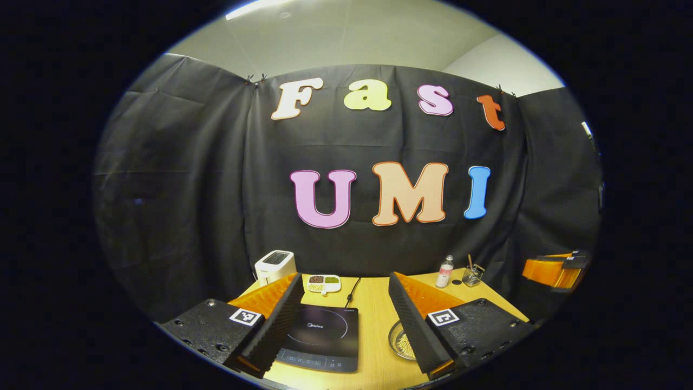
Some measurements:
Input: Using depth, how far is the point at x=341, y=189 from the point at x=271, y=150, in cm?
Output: That's roughly 40.5 cm.
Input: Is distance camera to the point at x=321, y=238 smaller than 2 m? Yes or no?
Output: Yes.
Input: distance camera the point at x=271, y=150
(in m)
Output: 0.742 m from the camera.
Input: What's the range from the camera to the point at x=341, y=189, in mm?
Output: I'd estimate 712 mm.
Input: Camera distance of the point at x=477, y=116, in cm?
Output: Looks like 60.5 cm.
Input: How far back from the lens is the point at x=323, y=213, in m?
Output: Estimated at 0.736 m.
